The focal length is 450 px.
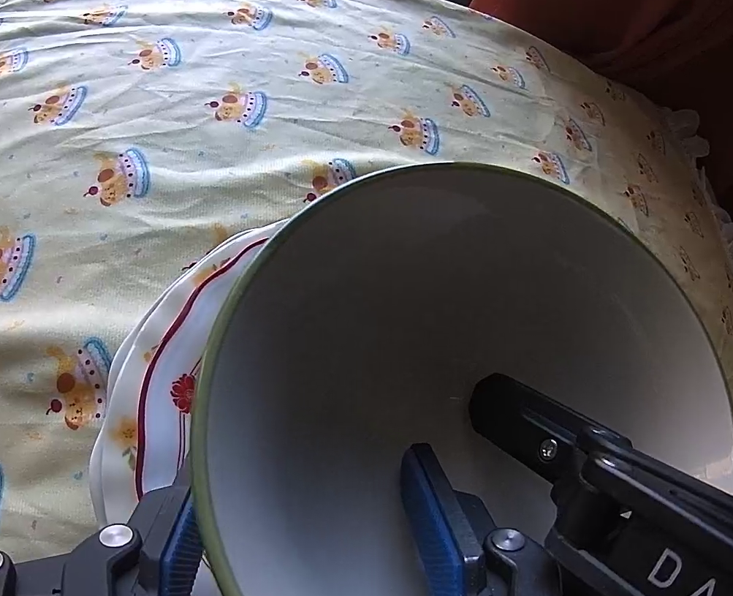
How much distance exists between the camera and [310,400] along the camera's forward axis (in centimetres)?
10.2

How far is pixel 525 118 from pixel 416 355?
31.1cm

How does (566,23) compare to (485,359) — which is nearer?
(485,359)

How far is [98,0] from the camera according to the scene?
26.6 cm

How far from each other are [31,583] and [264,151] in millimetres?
235

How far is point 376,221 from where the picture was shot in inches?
4.05

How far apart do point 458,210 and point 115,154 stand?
0.648 ft

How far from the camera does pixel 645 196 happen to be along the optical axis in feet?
1.236

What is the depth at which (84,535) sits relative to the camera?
136 millimetres

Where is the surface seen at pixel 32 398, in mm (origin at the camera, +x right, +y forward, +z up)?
(-142, 150, -41)

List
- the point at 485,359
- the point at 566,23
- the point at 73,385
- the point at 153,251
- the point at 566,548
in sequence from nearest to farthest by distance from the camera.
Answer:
the point at 566,548 → the point at 485,359 → the point at 73,385 → the point at 153,251 → the point at 566,23

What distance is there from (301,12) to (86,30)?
17.3 centimetres

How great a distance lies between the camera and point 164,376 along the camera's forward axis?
0.420ft

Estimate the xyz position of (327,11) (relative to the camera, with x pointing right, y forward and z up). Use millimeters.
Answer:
(-25, 333, 250)

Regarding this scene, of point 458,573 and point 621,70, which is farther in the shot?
point 621,70

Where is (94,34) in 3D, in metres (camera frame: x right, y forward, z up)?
(-0.191, 0.246, 0.202)

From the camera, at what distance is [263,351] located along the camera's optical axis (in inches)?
3.43

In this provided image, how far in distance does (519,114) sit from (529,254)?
0.287 m

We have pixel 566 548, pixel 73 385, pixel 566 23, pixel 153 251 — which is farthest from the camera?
pixel 566 23

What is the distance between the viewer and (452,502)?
9.0cm

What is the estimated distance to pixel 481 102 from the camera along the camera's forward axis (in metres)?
0.336

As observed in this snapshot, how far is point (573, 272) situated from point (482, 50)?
0.360 meters

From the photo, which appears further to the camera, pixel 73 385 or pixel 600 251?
pixel 73 385
